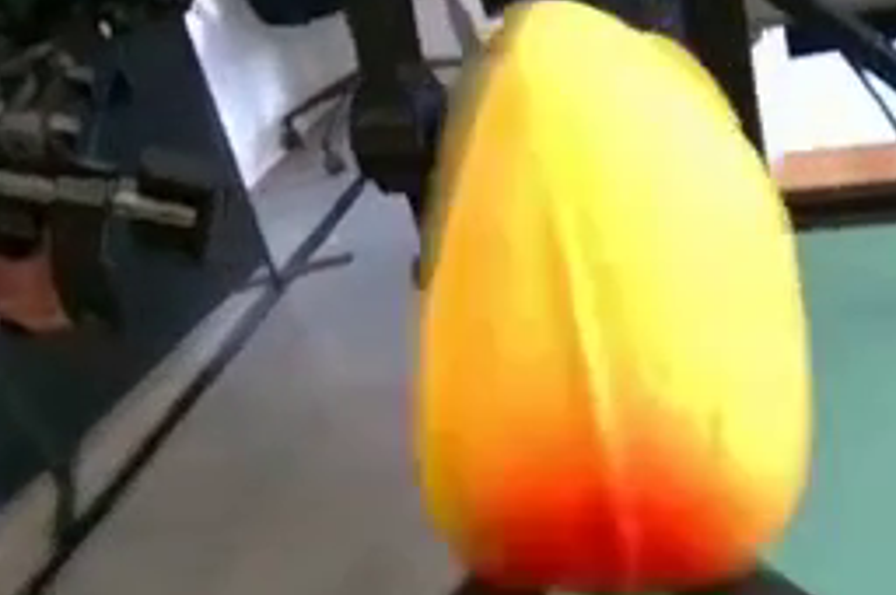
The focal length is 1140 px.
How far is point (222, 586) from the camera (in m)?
2.13
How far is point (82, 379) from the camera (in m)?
2.60
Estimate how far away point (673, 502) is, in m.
0.09
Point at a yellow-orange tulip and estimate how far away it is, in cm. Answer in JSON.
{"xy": [617, 425], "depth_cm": 8.6}
